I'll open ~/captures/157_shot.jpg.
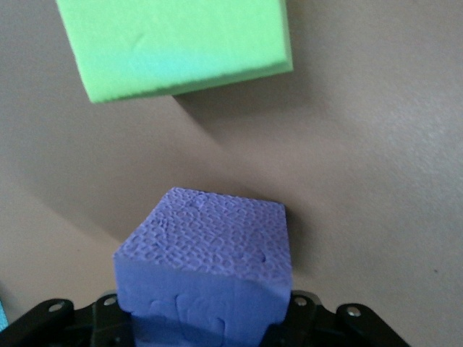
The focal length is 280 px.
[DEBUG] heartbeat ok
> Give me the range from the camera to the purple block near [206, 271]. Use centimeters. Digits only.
8.8
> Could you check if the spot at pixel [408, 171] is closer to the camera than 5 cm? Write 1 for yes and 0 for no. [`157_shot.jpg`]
0
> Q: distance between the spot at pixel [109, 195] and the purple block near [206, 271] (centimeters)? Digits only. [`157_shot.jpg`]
10.4
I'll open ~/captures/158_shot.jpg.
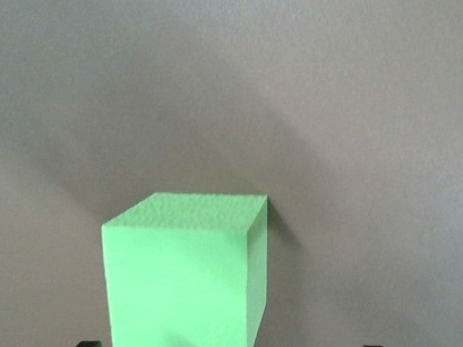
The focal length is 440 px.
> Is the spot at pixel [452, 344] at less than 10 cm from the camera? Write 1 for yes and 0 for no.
0
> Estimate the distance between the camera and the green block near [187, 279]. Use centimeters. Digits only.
17.6
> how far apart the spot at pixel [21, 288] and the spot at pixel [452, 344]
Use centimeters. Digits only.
24.9
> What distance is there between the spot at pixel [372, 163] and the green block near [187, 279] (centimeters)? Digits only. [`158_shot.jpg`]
10.5
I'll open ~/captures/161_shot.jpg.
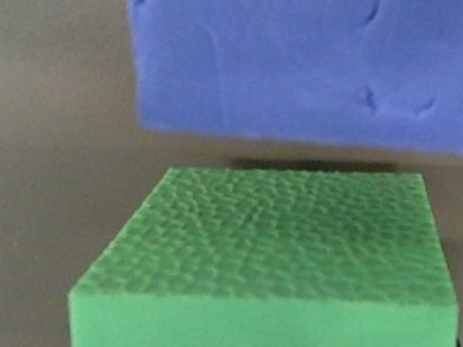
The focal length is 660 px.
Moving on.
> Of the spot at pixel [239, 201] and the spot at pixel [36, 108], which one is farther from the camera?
spot at pixel [36, 108]
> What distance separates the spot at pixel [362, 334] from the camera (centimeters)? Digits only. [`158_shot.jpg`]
22.8
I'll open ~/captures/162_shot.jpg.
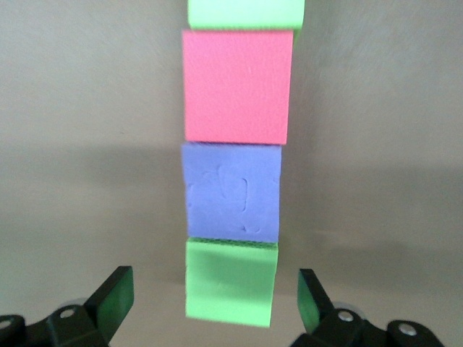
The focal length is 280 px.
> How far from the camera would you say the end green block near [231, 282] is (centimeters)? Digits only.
18.0
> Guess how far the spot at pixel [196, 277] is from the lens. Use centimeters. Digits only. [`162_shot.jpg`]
18.1
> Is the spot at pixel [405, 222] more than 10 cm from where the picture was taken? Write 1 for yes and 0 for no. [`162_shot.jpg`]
1
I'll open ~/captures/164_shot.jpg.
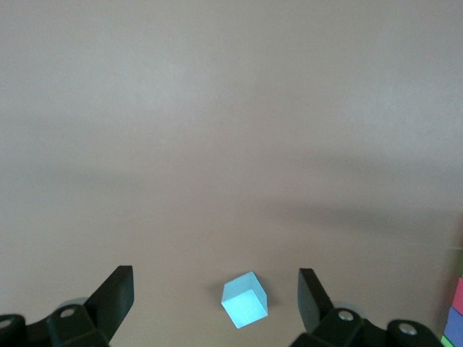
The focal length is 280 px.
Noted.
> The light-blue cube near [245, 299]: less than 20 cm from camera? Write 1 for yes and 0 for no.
0
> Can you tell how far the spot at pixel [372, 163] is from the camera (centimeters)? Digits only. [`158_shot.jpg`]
21.2
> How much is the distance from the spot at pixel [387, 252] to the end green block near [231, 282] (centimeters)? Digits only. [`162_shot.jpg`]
13.9
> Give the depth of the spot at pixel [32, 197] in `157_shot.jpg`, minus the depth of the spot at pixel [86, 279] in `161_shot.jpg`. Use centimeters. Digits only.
6.7
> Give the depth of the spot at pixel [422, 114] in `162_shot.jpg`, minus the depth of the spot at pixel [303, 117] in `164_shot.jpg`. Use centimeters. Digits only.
-27.3
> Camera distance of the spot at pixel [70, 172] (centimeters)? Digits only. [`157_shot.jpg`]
16.9
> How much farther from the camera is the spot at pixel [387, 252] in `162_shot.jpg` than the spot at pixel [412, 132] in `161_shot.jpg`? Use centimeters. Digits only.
13.1
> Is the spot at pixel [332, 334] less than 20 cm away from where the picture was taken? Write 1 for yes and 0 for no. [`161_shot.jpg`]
1
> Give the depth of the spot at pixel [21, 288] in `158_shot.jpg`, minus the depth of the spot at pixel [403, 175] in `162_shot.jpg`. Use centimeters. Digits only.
5.5
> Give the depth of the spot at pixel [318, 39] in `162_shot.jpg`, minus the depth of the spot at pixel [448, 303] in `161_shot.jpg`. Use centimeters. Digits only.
9.4
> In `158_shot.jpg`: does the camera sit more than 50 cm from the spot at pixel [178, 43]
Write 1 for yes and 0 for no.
0
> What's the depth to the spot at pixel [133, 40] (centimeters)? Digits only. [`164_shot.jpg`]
46.5
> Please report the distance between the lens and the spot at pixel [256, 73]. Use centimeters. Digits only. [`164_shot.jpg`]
46.4
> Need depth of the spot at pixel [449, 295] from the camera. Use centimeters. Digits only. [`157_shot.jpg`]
14.0
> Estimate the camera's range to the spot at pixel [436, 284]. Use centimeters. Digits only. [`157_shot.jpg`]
14.0
